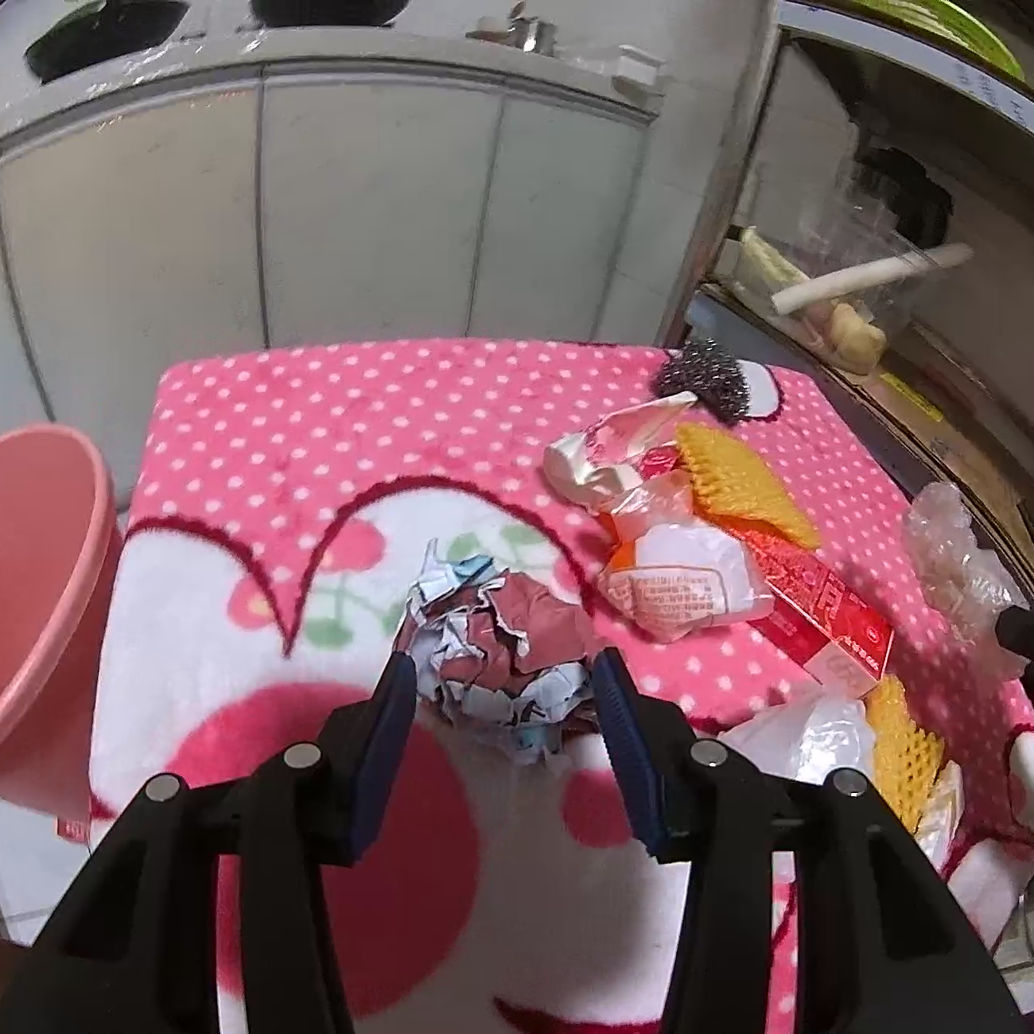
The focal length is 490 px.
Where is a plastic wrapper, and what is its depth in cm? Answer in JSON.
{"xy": [676, 576], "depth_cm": 16.7}
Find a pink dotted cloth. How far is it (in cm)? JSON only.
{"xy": [292, 461], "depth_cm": 21.7}
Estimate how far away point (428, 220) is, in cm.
69.6
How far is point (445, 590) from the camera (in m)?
0.14
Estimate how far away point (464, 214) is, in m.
0.72
